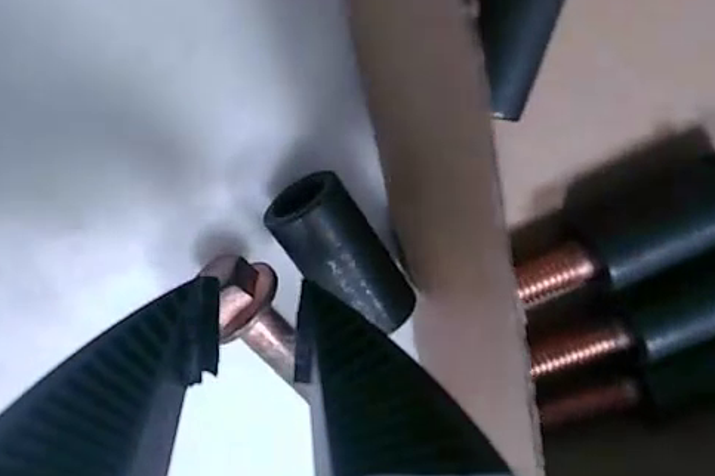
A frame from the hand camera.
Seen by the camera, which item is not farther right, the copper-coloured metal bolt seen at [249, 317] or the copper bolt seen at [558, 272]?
The copper-coloured metal bolt.
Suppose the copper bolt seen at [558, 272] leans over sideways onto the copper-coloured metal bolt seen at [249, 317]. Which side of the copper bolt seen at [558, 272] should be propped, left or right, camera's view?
Left.
